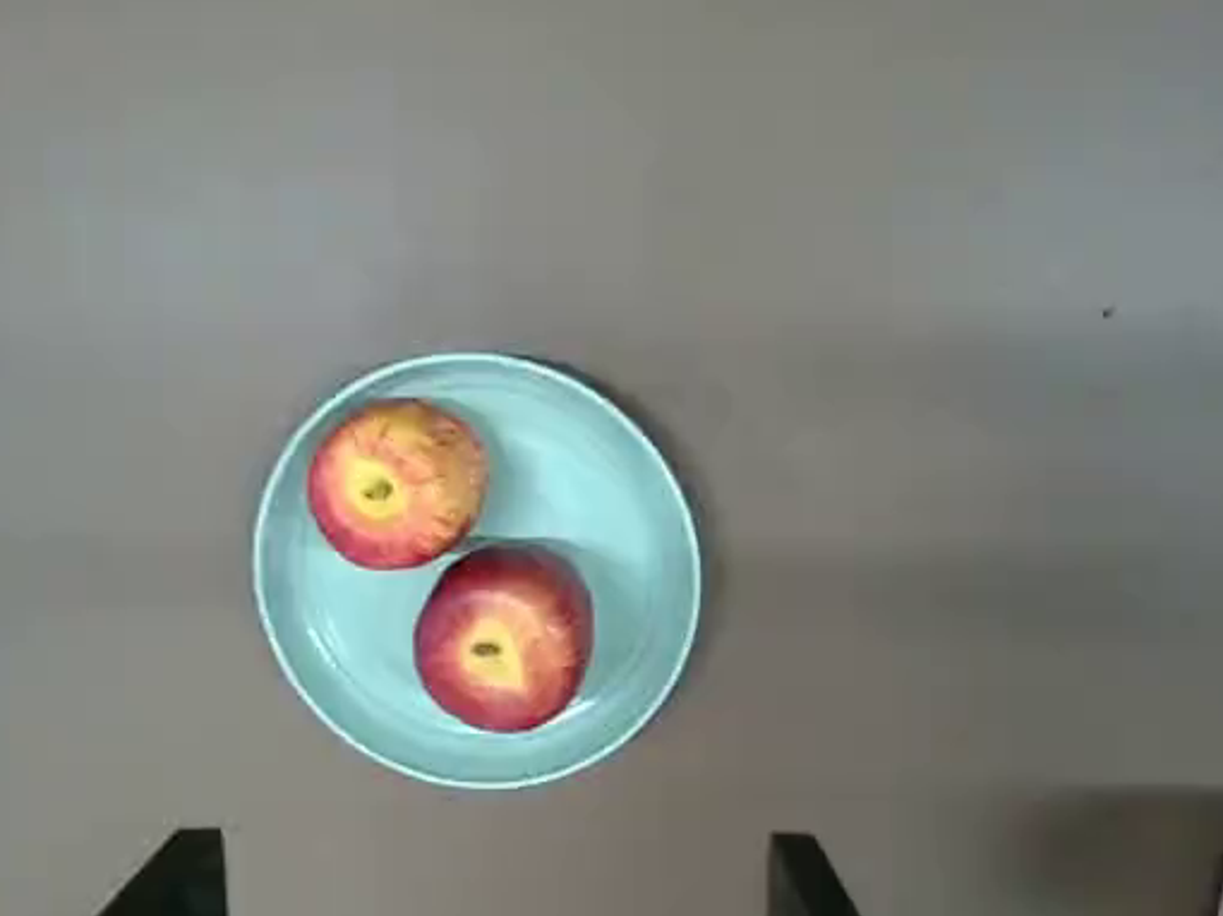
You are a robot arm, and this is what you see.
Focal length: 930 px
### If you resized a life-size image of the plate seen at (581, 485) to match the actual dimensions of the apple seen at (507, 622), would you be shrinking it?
yes

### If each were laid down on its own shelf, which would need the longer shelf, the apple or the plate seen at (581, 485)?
the plate

